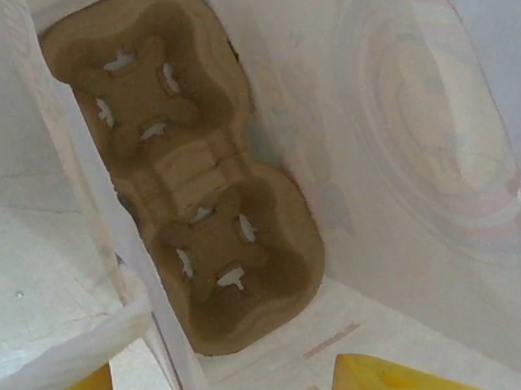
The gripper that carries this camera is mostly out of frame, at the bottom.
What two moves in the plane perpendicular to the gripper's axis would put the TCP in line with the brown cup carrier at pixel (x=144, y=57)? left: 0.046 m, then up: 0.004 m
